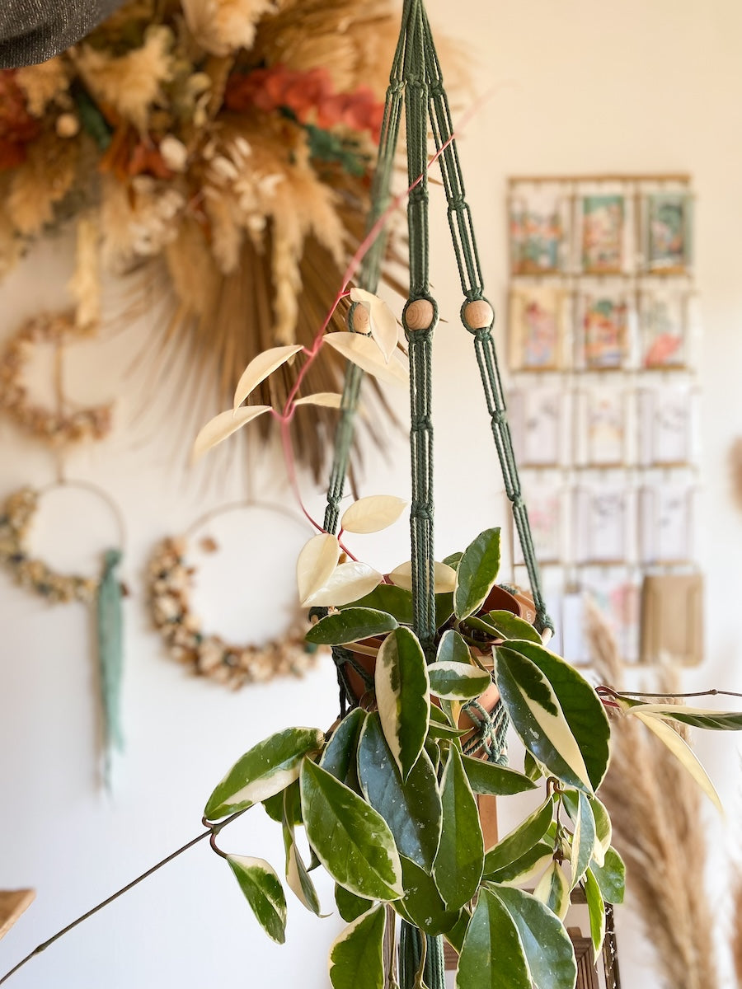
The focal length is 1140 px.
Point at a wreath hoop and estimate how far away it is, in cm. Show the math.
Position in the image: (213, 644)
Endpoints: (152, 557), (300, 676)
Apparent span = √((300 − 152)² + (676 − 557)²) = 190 px
Actual span ≈ 25.2 cm
Distance = focal length × actual span / apparent span = 1140 × 25.2 / 190 = 151.2 cm
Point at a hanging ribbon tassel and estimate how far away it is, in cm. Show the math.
Position in the image: (110, 658)
Endpoints: (110, 550), (110, 788)
Apparent span = 788 − 550 = 238 px
Actual span ≈ 31.4 cm
Distance = focal length × actual span / apparent span = 1140 × 31.4 / 238 = 150.4 cm
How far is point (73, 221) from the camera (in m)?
1.48
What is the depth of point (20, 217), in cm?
142.0
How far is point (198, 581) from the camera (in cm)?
153.5
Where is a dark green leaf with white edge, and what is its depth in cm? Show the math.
Position in the image: (459, 836)
Endpoints: (453, 746), (459, 906)
Apparent span = √((459 − 453)² + (906 − 746)²) = 160 px
Actual span ≈ 10.7 cm
Distance = focal length × actual span / apparent span = 1140 × 10.7 / 160 = 76.2 cm
